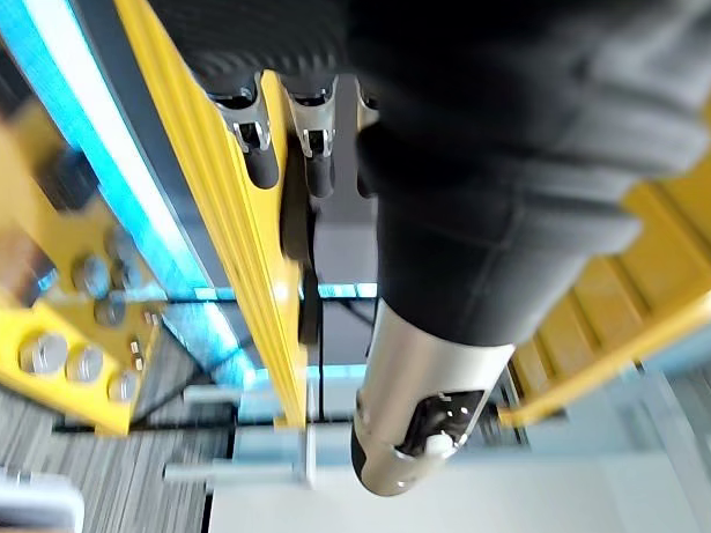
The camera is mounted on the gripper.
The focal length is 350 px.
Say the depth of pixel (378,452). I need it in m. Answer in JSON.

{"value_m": 0.124}

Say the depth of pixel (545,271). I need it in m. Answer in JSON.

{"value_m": 0.062}

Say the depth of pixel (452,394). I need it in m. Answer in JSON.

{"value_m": 0.088}

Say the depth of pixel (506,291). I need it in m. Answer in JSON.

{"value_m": 0.065}

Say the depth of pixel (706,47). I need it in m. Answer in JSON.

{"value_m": 0.047}

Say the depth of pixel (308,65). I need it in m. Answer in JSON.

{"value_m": 0.074}

